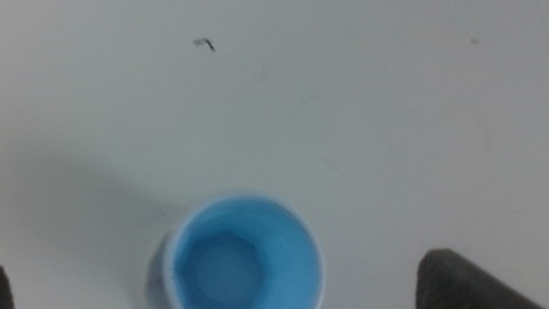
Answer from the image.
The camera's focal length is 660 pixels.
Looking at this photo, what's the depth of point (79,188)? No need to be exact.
37 centimetres.
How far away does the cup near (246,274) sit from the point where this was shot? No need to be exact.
38 centimetres.
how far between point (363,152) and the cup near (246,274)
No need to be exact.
11 centimetres.
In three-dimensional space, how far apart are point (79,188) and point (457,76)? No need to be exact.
25 centimetres.
